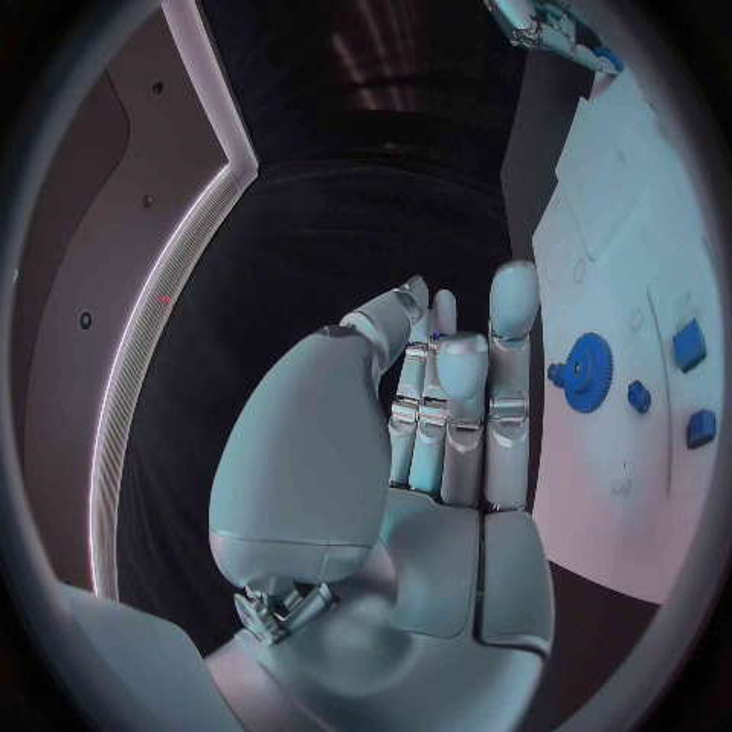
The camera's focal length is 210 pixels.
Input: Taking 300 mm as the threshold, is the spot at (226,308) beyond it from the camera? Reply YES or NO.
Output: YES.
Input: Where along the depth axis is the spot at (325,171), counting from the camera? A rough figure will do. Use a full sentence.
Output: The z-distance from the camera to the spot at (325,171) is 944 mm.
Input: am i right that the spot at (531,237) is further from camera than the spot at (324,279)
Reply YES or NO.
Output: NO.
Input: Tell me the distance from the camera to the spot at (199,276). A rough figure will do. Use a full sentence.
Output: The depth at the spot at (199,276) is 1021 mm.
